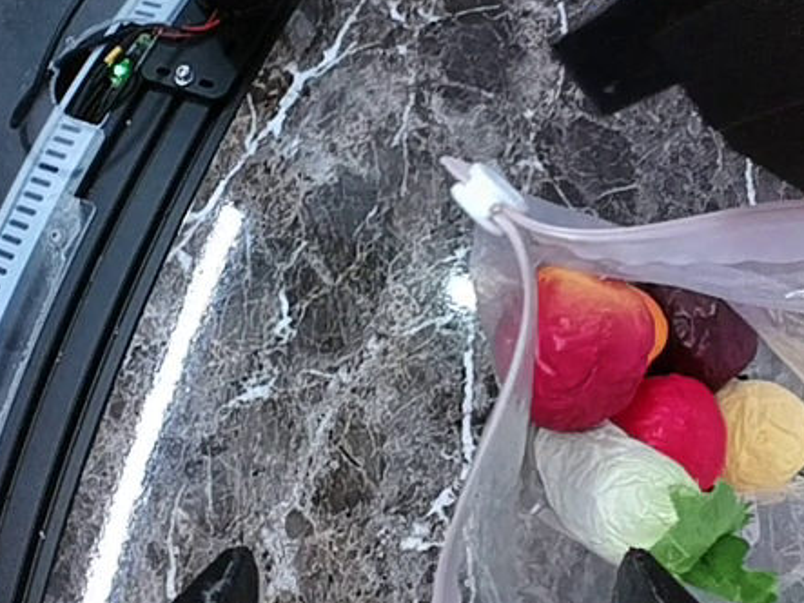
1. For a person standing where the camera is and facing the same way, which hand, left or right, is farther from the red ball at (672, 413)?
Left.
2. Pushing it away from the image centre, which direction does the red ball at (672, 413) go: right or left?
Right.
